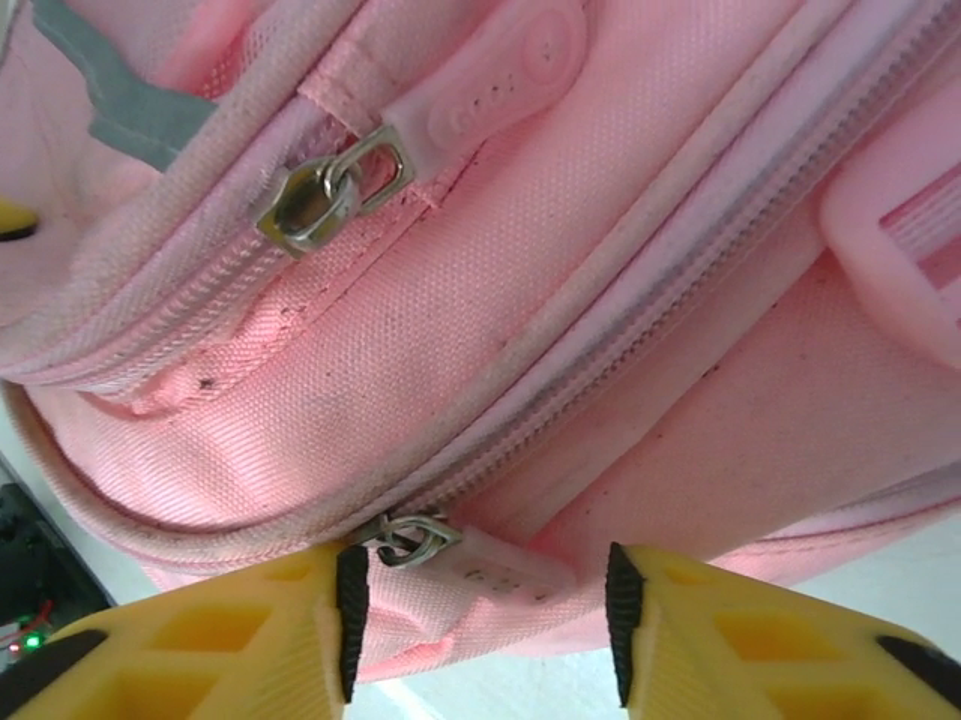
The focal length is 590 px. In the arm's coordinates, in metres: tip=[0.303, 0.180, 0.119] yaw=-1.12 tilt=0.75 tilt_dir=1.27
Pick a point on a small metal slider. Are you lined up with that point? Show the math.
Small metal slider: pixel (407, 537)
Spot straight below the gripper: (493, 567)
Gap right in the image: about -0.009 m
Gap up in the image: about 0.005 m
Image right, in the arm's axes = (cos(yaw), sin(yaw)) = (cos(-1.12), sin(-1.12)) = (0.436, -0.900)
Image up, in the arm's axes = (-sin(yaw), cos(yaw)) = (0.900, 0.436)
Move = gap right * image right + gap up * image up = -0.009 * (0.436, -0.900) + 0.005 * (0.900, 0.436) = (0.001, 0.010) m
Goal = tip + move = (0.303, 0.180) + (0.001, 0.010) = (0.304, 0.190) m
Length of the move = sqrt(0.001^2 + 0.010^2) = 0.010 m
Lined up (within 0.02 m)? 0.010 < 0.02, so yes
